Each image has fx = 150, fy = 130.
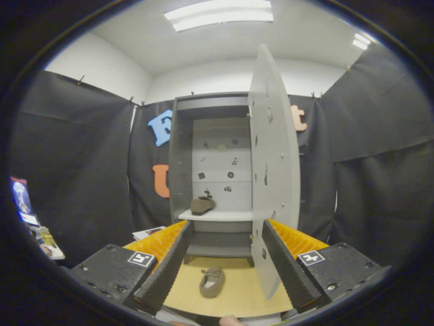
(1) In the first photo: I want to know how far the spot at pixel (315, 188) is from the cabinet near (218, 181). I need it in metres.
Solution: Just about 0.782 m.
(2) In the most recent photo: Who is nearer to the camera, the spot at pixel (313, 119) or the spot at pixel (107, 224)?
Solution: The spot at pixel (107, 224) is closer to the camera.
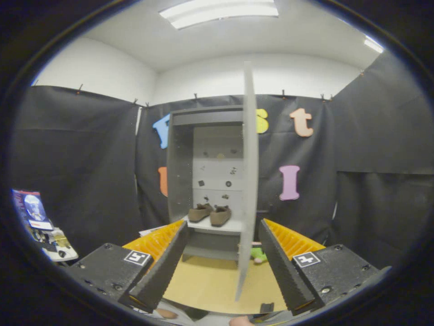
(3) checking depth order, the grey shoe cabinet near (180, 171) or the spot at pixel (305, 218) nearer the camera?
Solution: It looks like the grey shoe cabinet near (180, 171) is nearer.
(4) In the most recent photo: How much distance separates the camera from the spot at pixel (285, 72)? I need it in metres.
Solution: 1.250 m, roughly.
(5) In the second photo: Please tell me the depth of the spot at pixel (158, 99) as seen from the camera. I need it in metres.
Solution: That's 1.840 m.
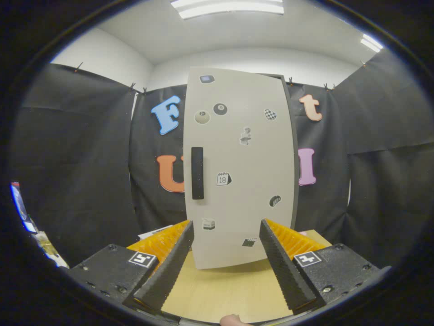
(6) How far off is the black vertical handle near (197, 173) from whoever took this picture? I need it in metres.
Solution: Somewhere near 0.350 m.
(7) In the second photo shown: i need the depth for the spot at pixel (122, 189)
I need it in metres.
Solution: About 1.137 m.
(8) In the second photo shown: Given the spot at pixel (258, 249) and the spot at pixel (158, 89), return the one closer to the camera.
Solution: I'd say the spot at pixel (258, 249).
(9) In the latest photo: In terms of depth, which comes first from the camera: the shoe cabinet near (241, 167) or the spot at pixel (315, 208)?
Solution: That would be the shoe cabinet near (241, 167).
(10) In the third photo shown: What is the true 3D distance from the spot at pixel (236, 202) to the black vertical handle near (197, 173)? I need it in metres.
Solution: I get 0.141 m.
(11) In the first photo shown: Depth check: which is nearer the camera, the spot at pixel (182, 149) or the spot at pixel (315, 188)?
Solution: That's the spot at pixel (182, 149).
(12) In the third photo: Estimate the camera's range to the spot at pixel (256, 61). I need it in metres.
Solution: The spot at pixel (256, 61) sits about 1.336 m away.
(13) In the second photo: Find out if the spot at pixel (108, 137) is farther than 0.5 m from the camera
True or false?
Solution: true
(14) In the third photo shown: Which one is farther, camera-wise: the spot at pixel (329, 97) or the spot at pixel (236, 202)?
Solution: The spot at pixel (329, 97) is further.
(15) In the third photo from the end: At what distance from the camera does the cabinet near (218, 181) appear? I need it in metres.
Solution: It's roughly 0.863 m from the lens.
